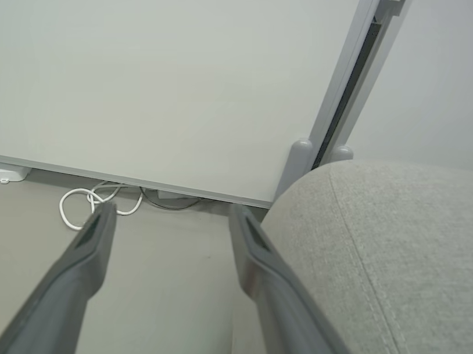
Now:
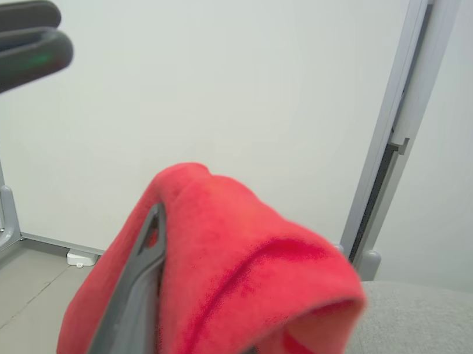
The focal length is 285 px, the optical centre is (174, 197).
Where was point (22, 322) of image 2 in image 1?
out of view
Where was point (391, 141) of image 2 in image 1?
[384, 0]
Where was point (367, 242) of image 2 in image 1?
[340, 136]
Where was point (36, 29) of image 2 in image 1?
out of view
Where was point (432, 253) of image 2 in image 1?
[410, 149]
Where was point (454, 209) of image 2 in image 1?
[444, 92]
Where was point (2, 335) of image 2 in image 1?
out of view
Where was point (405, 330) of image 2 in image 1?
[411, 204]
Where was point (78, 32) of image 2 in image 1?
out of view
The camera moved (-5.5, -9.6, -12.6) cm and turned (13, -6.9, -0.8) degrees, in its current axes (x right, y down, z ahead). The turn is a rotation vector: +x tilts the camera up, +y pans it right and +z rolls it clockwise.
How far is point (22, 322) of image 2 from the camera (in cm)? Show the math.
Same point in image 1: out of view, so can't triangulate
Estimated depth ≈ 72.5 cm
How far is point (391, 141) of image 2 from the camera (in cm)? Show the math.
Same point in image 1: (384, 0)
Lens distortion: too large to triangulate
Estimated depth ≈ 55.9 cm
